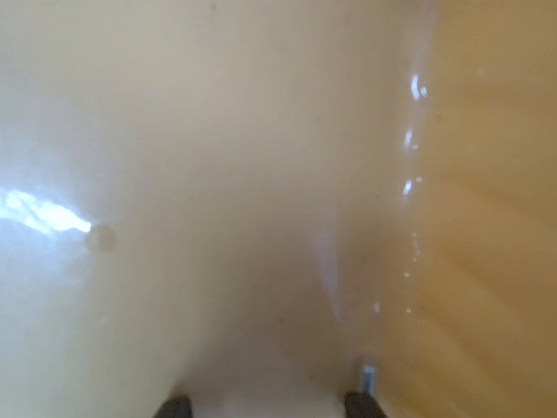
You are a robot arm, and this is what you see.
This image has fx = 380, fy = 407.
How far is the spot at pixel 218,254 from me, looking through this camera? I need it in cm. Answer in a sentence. The camera sees the spot at pixel 218,254 at a depth of 8.4 cm.
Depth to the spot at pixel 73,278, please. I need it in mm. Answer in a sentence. The distance from the camera to the spot at pixel 73,278 is 79 mm.
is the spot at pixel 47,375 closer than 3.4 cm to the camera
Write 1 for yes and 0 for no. 0
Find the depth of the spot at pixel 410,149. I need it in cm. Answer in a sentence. The camera is separated from the spot at pixel 410,149 by 8.5 cm.
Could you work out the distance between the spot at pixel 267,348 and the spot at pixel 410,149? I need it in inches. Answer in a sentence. The direct distance between the spot at pixel 267,348 and the spot at pixel 410,149 works out to 2.2 in.
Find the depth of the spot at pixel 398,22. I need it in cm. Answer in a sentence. Looking through the camera, the spot at pixel 398,22 is about 7.7 cm away.
